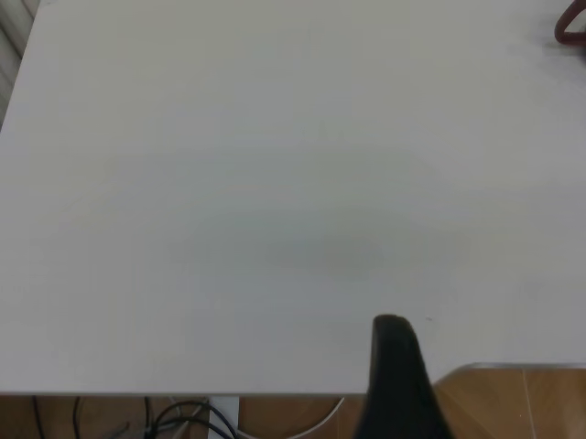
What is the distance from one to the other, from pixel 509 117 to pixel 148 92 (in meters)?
0.366

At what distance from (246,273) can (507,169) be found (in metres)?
0.261

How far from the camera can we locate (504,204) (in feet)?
1.673

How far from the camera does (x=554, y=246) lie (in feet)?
1.604

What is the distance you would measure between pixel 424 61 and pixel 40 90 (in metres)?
0.405

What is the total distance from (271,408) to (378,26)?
0.989 meters

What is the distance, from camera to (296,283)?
487 millimetres

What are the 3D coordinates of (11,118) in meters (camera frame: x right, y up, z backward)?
(-0.296, 0.111, -0.584)

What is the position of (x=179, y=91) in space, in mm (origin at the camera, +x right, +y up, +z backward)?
(-125, 142, -589)

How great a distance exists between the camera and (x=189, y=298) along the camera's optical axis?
48.6 centimetres

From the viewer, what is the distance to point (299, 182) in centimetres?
53.2

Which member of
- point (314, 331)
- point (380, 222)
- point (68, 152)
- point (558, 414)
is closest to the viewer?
point (314, 331)

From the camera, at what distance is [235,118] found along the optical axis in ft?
1.869

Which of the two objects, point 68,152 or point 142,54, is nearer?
point 68,152

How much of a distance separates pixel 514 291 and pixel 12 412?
1390 mm

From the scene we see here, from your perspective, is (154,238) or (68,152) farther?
(68,152)

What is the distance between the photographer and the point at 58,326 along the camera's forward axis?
0.481 meters

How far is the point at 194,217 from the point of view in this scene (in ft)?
1.710

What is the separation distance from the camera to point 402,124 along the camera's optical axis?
555mm

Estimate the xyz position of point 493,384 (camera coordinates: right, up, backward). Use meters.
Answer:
(0.450, -0.367, -1.308)

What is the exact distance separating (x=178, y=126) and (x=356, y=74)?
0.192 m

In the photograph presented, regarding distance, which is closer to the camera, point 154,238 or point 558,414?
point 154,238

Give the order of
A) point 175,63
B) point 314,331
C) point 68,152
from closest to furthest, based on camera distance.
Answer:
point 314,331, point 68,152, point 175,63
